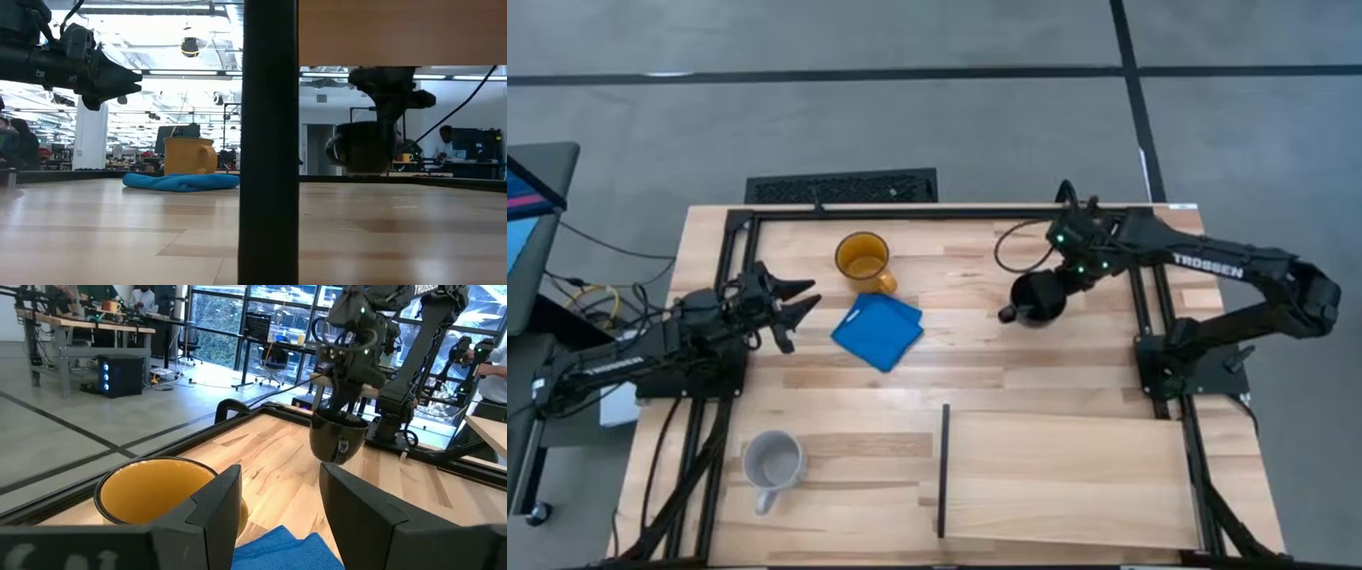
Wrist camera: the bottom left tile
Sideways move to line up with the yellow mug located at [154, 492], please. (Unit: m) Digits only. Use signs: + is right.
-0.122
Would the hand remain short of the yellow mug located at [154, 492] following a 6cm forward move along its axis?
Yes.
